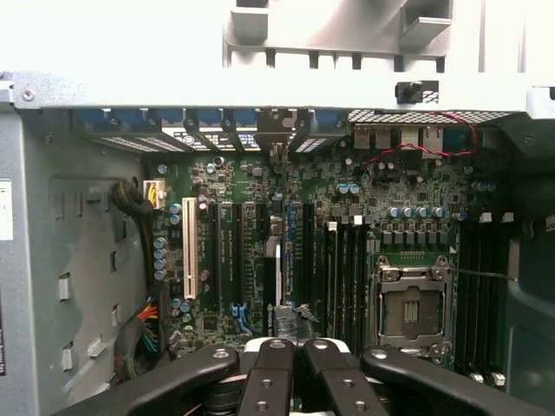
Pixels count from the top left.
(1) If you measured straight from the surface at column 88, row 56 to the surface at column 450, row 134 with a ruler, what would you get?
Solution: 322mm
(2) What's the z-distance of the surface at column 39, row 146 from the camera?
Solution: 159mm
(3) Range to the surface at column 491, row 166?
Solution: 306mm
(4) Does the gap between the lens and the surface at column 88, row 56 exceed 400mm? Reply YES or NO.
Solution: NO
(5) Please give distance of the surface at column 207, row 45 from the surface at column 39, row 146.
Solution: 192mm
(6) If I'm looking through this camera, how far away is the surface at column 298, row 133?
Solution: 195mm
(7) Tell me how far into the scene the surface at column 450, row 134 sits, measured from the camera.
Solution: 294mm
